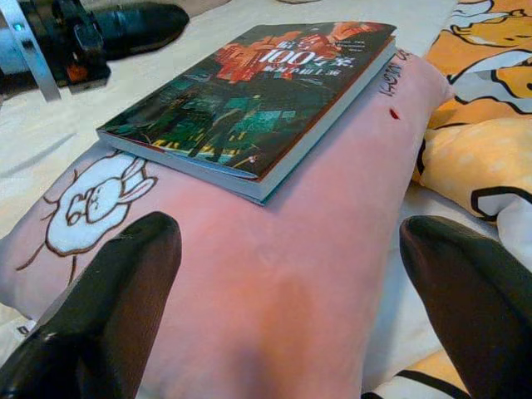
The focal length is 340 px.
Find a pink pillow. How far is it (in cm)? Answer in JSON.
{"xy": [274, 298], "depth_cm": 15.6}
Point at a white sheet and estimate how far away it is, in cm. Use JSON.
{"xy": [43, 136], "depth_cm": 55.0}
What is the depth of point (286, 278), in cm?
16.1
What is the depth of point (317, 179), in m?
0.19
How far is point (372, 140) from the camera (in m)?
0.22
